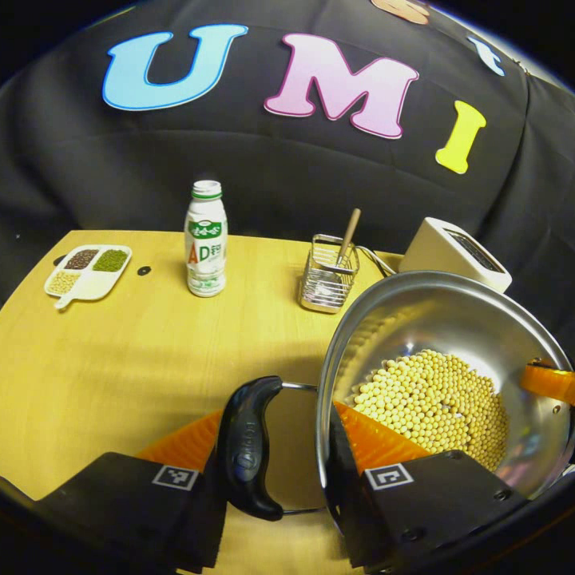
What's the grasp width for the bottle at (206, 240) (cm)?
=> 6.2 cm
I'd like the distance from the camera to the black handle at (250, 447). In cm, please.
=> 8.6 cm
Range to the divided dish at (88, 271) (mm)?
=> 378 mm
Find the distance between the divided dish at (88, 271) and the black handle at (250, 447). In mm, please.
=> 471 mm
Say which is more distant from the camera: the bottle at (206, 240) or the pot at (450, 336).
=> the bottle
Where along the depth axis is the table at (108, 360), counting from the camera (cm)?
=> 28.5 cm
